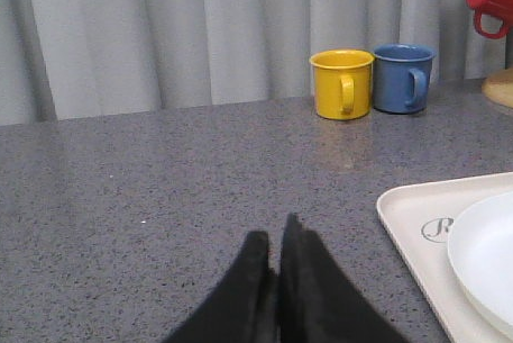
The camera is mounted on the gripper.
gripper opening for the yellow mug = 6.7 centimeters
